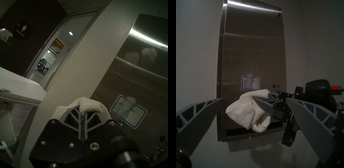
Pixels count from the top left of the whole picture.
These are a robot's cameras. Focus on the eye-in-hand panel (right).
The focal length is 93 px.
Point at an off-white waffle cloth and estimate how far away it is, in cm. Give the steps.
Pixel: (246, 111)
Edges: (247, 92), (249, 129)
Span in the image = sqrt((249 - 247)**2 + (129 - 92)**2) = 37 px
Actual span ~ 9.0 cm
Distance = focal length * actual span / span in the image = 93 * 9.0 / 37 = 22.6 cm
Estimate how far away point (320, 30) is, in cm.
54.8
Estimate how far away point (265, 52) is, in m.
0.44
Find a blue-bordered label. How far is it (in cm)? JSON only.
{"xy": [256, 84], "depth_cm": 40.8}
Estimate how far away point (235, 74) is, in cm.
37.9
